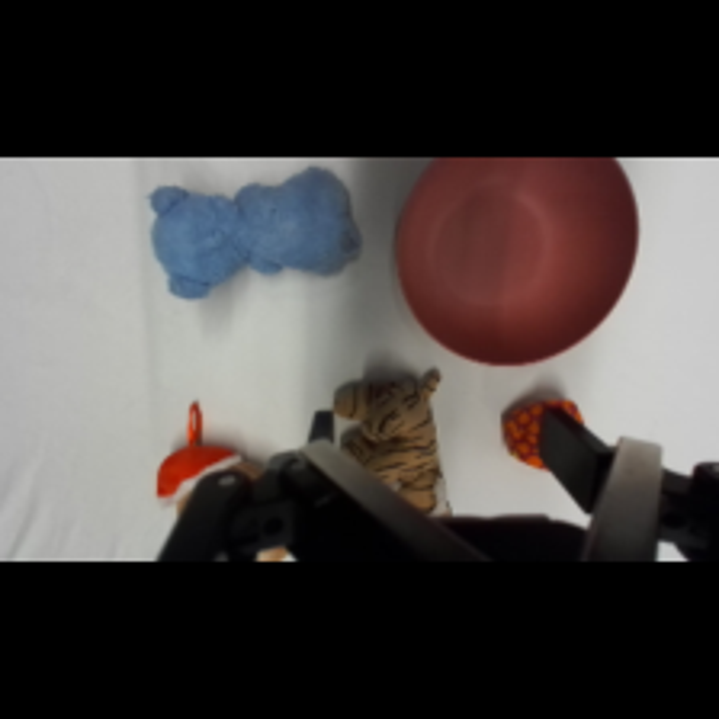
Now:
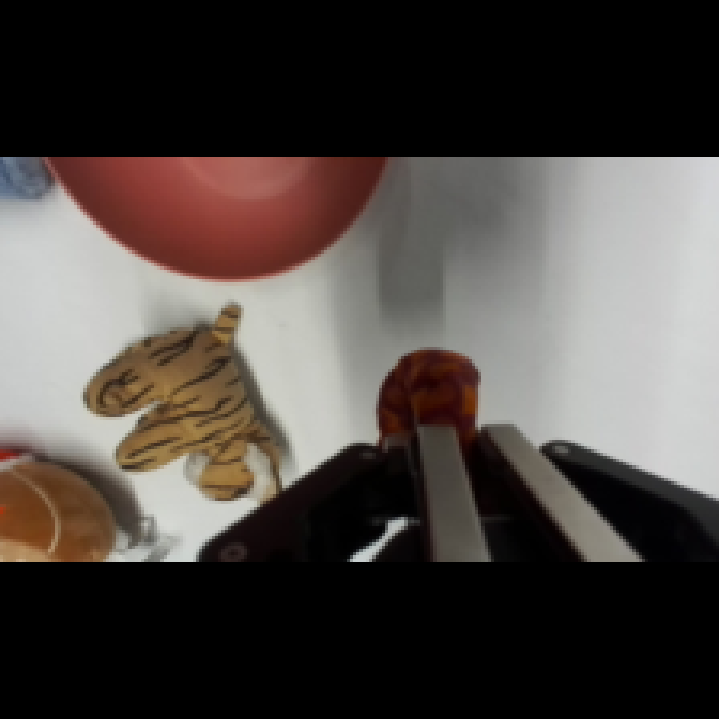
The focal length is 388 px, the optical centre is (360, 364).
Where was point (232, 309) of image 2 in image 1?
[438, 375]
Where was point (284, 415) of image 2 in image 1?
[445, 459]
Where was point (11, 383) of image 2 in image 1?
[243, 396]
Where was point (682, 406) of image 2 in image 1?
out of view
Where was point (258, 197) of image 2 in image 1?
[482, 304]
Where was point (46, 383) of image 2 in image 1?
[271, 401]
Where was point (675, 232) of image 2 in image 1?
out of view
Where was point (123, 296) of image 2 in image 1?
[358, 350]
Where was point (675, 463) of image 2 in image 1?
out of view
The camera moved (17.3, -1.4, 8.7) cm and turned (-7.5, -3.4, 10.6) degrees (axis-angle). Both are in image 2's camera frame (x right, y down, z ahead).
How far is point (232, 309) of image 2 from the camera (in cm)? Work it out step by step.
Same point in image 1: (438, 375)
Lens distortion: small
Corrected for the turn = (438, 375) rotated by (7.5, 3.4, -10.6) degrees = (459, 307)
Shift in x = 459 - 232 = 227 px
Pixels from centre = 459 - 360 = 99 px
Depth = (focal length * move right - pixels from centre * move ahead) / shift = (388 * 17.3 - 99 * 8.7) / 227 = (6712.4 - 861.3) / 227 = 5851.1 / 227 = 25.8 cm
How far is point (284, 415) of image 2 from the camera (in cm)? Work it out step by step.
Same point in image 1: (445, 459)
Lens distortion: small
Corrected for the turn = (445, 459) rotated by (7.5, 3.4, -10.6) degrees = (479, 389)
Shift in x = 479 - 284 = 195 px
Pixels from centre = 479 - 360 = 119 px
Depth = (focal length * move right - pixels from centre * move ahead) / shift = (388 * 17.3 - 119 * 8.7) / 195 = (6712.4 - 1035.3) / 195 = 5677.1 / 195 = 29.1 cm
